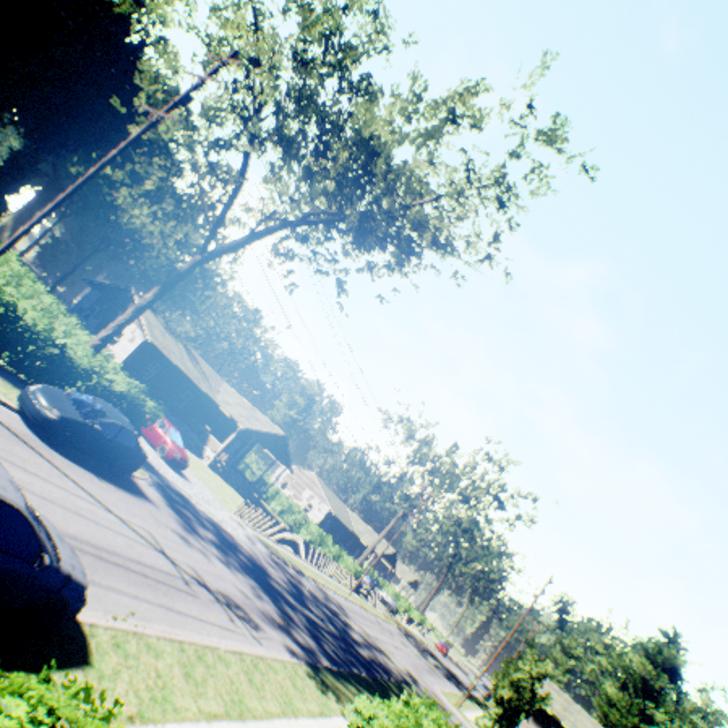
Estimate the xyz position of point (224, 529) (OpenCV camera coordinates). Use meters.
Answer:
(-6.98, 8.18, 25.16)

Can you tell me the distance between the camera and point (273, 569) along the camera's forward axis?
26405 mm

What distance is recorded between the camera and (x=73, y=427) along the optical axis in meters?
15.1

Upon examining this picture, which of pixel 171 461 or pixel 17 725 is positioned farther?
pixel 171 461

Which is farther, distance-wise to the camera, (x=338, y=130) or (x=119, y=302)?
(x=119, y=302)

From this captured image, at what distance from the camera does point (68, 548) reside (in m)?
7.53

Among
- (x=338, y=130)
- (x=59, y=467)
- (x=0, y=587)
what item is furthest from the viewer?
(x=338, y=130)

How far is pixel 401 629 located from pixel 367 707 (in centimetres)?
5354

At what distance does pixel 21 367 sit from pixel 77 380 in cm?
204

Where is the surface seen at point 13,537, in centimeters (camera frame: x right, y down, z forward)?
(-430, 212, 604)

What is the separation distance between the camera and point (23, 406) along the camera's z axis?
14618mm

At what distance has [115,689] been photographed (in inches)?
289

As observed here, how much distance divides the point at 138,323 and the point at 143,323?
128 cm

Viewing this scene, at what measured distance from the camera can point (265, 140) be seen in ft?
75.0

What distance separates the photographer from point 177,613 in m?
11.8

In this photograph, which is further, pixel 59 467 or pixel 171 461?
pixel 171 461

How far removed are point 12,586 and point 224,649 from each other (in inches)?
280

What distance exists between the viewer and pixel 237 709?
9925 mm

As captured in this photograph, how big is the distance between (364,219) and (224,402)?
96.5 feet

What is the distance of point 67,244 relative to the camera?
7623cm

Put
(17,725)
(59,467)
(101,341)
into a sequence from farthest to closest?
(101,341), (59,467), (17,725)

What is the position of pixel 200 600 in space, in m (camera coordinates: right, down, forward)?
(-4.50, 6.44, 13.79)

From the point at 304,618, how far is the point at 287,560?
10.9 meters
